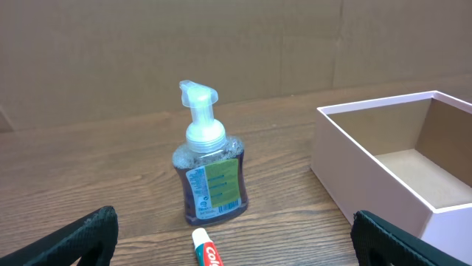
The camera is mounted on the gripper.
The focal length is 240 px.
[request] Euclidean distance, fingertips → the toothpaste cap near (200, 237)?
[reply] 7.5 inches
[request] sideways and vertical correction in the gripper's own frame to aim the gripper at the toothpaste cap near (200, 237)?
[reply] left: 1.5 inches, down: 5.7 inches
